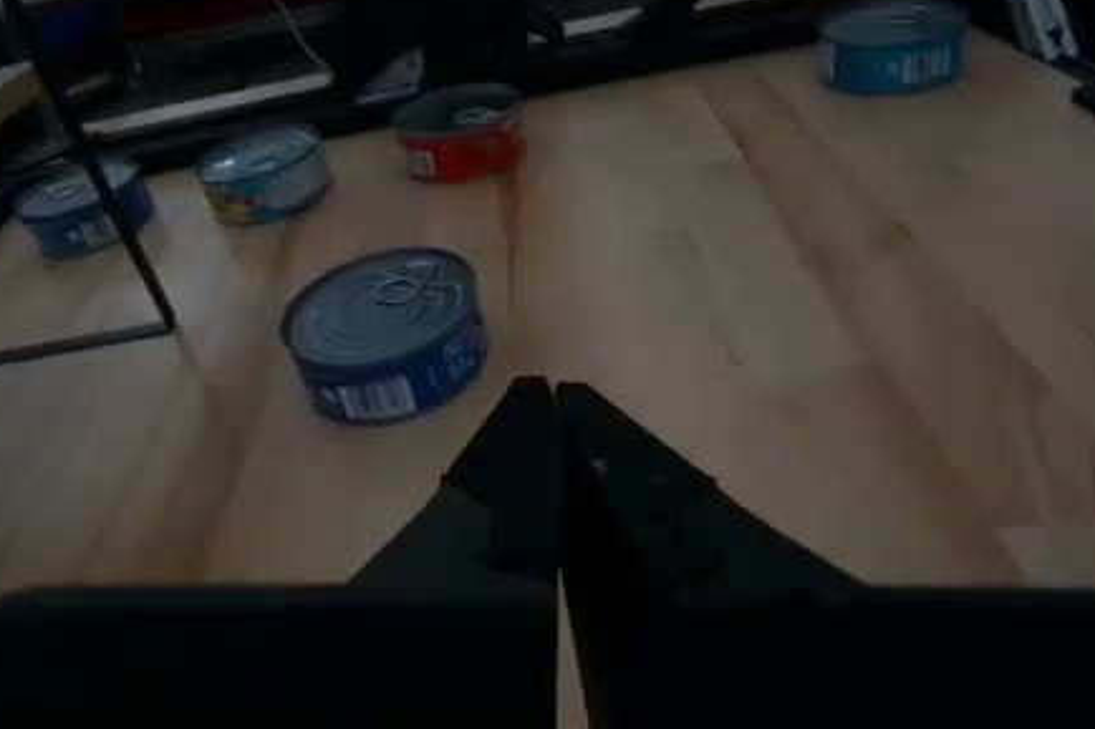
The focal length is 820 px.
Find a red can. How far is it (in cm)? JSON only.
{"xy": [455, 127], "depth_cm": 49.6}
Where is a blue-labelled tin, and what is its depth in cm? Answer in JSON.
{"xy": [382, 329], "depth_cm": 33.0}
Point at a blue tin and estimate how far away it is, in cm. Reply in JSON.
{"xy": [64, 215], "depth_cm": 51.3}
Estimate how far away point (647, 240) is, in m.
0.404
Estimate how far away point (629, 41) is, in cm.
59.5
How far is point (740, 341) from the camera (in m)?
0.326
